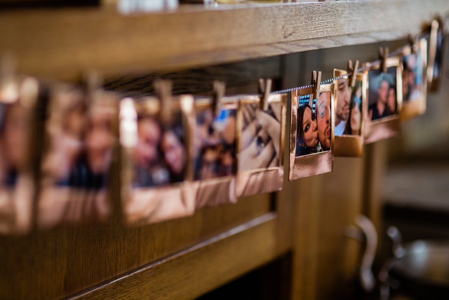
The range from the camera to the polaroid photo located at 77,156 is twenty-three inches.
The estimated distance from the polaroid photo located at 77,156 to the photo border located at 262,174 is eight inches.
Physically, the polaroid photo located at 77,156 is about four inches in length.
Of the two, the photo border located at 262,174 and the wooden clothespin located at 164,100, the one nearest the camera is the wooden clothespin.
